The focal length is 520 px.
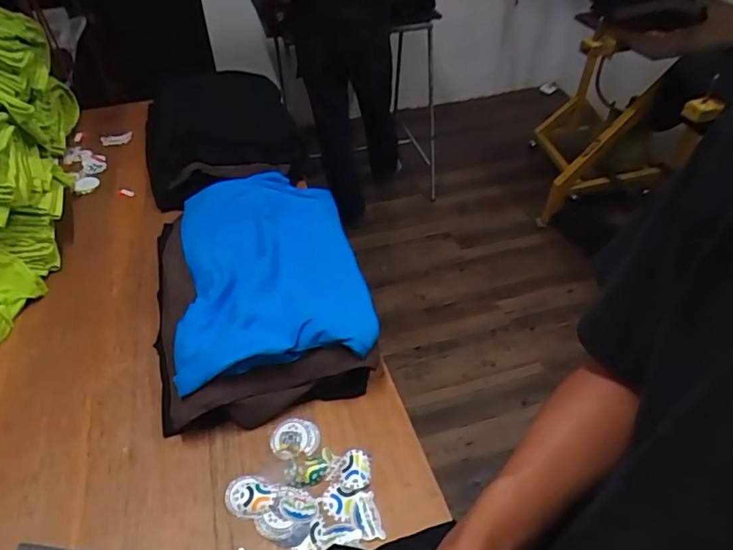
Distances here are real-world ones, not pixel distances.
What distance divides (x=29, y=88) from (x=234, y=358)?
893 millimetres

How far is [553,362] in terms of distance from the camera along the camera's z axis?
189.5 cm

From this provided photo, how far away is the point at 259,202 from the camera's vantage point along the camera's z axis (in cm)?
110.3

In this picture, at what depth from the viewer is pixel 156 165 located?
3.740ft

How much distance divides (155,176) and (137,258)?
194 mm

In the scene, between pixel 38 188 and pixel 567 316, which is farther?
pixel 567 316

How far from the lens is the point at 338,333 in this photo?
80.6 centimetres

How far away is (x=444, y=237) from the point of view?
8.091 feet

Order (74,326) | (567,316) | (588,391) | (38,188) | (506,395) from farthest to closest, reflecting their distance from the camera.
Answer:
1. (567,316)
2. (506,395)
3. (38,188)
4. (74,326)
5. (588,391)

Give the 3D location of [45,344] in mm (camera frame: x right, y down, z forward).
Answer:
(-558, 120, 899)

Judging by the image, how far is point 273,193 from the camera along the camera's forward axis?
113.4 centimetres

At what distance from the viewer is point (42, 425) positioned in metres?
0.797

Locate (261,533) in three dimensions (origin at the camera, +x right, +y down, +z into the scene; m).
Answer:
(-0.139, 0.342, 0.690)

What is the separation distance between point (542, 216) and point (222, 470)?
212.1cm

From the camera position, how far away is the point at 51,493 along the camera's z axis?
2.362ft

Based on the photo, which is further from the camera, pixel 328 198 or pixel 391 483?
pixel 328 198

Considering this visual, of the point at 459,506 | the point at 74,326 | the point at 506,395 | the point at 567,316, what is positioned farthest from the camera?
the point at 567,316

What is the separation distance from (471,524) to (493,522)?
0.054ft

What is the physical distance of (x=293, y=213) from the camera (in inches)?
44.10

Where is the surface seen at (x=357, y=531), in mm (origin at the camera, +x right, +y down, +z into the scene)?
(-13, 340, 694)

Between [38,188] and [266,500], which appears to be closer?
[266,500]

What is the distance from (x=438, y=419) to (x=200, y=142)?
111.5 centimetres

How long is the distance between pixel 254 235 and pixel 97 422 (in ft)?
1.419
